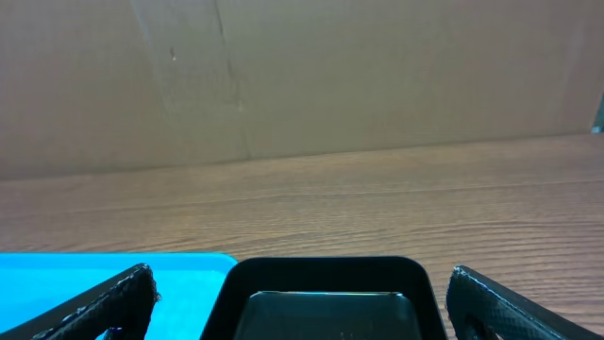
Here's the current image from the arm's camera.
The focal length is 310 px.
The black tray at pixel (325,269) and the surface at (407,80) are 40 centimeters apart.
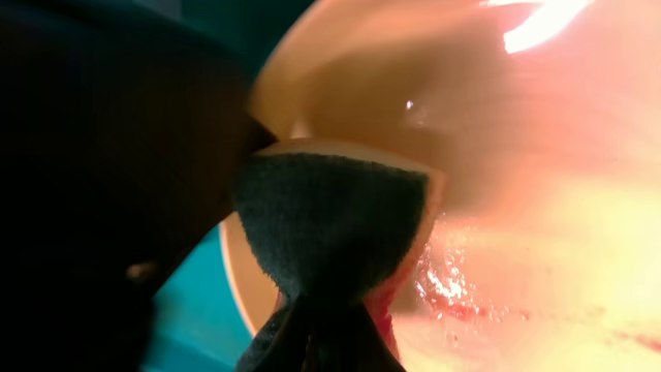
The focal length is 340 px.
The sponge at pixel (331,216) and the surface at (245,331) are 11 centimeters apart.
